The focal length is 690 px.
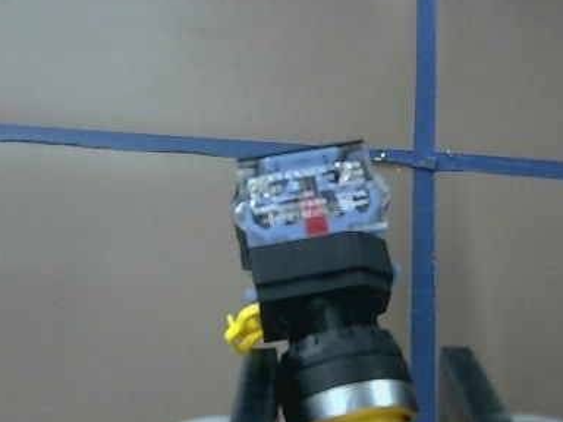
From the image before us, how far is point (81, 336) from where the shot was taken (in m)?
0.278

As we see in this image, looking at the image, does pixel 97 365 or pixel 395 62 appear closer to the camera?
pixel 97 365

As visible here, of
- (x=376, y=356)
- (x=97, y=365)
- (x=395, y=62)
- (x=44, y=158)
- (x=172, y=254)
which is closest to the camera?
(x=376, y=356)

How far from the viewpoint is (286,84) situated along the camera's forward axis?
33.3 centimetres

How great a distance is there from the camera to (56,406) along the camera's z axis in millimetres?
266

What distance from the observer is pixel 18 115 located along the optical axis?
0.328 m

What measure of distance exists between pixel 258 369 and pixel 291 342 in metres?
0.011

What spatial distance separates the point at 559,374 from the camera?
0.872 feet

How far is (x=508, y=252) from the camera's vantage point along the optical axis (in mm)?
290

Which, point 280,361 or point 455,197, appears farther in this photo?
point 455,197

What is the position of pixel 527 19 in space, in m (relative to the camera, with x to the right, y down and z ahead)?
(0.126, -0.098, 0.349)

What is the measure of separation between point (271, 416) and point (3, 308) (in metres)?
0.194

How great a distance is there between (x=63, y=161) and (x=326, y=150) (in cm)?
18.6

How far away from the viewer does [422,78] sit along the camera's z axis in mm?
333

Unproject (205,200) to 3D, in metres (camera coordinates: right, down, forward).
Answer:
(-0.033, -0.005, 0.306)

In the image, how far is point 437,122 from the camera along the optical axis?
32.1 centimetres

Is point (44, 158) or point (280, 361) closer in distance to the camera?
point (280, 361)

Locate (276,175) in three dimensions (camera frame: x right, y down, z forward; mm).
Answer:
(-1, -8, 163)

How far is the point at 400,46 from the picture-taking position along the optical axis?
342 millimetres

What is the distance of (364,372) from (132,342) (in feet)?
0.524

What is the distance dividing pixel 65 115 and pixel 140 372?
131 mm

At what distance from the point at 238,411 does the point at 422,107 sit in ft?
0.751

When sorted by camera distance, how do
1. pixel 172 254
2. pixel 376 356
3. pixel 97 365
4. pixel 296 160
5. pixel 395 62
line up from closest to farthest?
1. pixel 376 356
2. pixel 296 160
3. pixel 97 365
4. pixel 172 254
5. pixel 395 62
